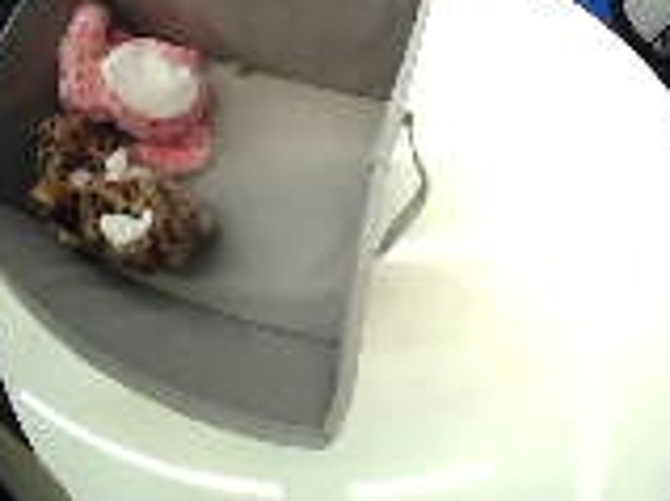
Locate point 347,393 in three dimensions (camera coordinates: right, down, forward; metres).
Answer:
(0.001, 0.051, 0.115)

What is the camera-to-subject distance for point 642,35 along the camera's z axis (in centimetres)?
88.6

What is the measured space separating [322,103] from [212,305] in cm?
19.5

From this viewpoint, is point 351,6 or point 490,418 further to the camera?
point 490,418

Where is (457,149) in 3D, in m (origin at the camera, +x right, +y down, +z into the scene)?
(0.113, -0.094, 0.275)

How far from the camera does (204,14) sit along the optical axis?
219 millimetres

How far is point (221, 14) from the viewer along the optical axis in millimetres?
213

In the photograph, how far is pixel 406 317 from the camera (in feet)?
0.89

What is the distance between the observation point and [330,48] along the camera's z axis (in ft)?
0.70

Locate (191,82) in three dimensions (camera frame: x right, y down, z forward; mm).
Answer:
(-119, -115, 224)

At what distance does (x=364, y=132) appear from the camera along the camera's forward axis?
0.888 ft

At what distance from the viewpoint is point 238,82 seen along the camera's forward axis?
11.38 inches

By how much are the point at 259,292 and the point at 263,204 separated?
0.07 m

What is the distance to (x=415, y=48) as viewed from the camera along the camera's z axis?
0.399 feet

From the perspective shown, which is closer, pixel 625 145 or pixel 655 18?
pixel 625 145

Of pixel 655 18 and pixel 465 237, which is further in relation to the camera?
pixel 655 18

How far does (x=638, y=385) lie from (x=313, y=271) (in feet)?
1.16

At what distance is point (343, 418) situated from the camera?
0.375 feet

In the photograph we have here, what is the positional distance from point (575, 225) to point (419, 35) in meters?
0.26

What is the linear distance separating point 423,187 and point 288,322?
15.5cm

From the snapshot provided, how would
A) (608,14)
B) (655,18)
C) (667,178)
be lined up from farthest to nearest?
(655,18)
(608,14)
(667,178)

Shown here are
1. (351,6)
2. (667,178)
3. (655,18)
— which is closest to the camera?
(351,6)

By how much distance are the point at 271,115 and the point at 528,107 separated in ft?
0.89
